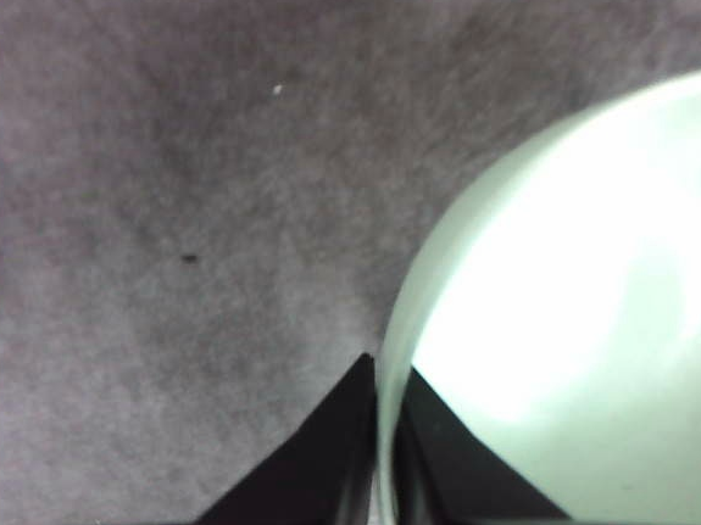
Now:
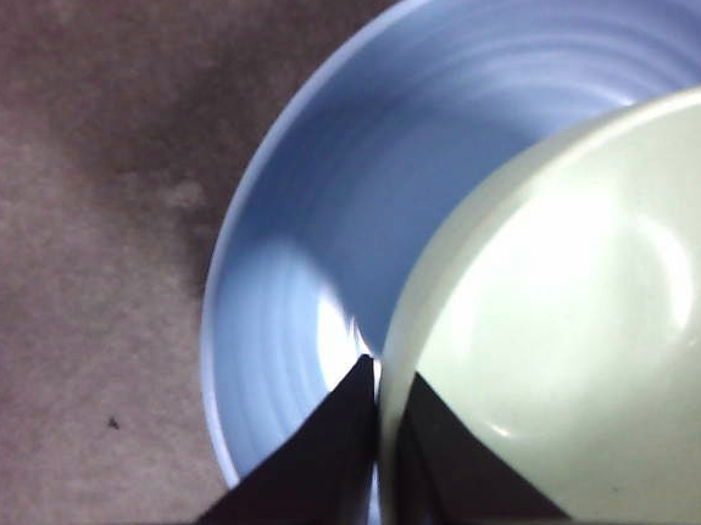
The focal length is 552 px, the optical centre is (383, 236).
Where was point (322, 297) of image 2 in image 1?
out of view
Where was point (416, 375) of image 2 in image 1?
on the gripper
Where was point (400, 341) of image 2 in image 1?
moved
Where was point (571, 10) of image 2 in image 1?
out of view
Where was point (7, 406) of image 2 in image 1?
out of view
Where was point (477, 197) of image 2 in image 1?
moved
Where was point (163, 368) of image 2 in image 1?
out of view
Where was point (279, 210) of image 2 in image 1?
out of view
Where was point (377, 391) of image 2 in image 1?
on the gripper
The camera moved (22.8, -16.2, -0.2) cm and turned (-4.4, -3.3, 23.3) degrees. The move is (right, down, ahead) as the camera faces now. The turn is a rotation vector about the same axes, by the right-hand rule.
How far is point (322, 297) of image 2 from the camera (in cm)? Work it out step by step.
In image 1: out of view, so can't triangulate
Depth by eye ≈ 15.8 cm
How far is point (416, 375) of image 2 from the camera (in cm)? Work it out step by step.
In image 1: it moves with the camera, so can't triangulate
Depth by eye ≈ 11.0 cm
